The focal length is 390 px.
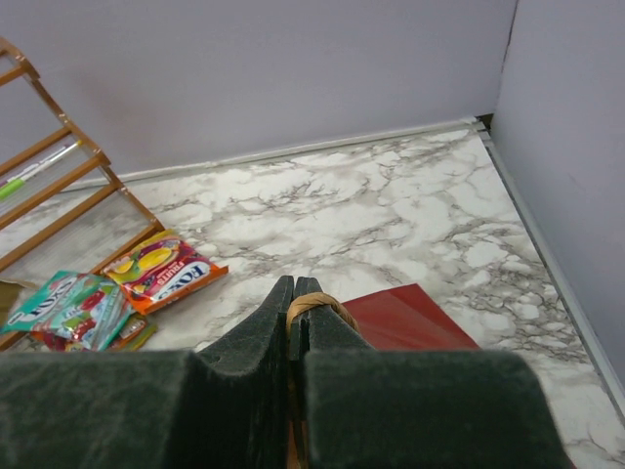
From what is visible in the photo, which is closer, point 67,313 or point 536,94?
point 67,313

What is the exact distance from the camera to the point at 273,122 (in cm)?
72.1

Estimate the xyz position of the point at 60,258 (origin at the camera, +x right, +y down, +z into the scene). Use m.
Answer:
(-0.453, 0.039, 0.678)

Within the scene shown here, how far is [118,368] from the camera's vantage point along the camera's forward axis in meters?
0.033

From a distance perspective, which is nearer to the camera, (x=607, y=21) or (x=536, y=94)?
(x=607, y=21)

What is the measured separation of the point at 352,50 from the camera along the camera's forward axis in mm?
622

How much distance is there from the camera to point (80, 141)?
23.44 inches

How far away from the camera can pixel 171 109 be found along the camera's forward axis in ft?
2.258

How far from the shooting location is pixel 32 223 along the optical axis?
751 mm

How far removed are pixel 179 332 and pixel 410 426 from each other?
1.870ft

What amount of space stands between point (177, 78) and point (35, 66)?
0.221 metres

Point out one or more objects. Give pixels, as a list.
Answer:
- red bag wall [415, 318]

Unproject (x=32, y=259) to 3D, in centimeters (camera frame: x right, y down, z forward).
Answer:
(-51.0, 4.2, 68.8)

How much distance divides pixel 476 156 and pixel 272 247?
38.0 cm

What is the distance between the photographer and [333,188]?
0.671m

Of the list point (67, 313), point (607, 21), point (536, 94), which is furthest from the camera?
point (536, 94)

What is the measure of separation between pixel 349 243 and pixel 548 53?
381 mm

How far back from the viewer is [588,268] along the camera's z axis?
18.98 inches
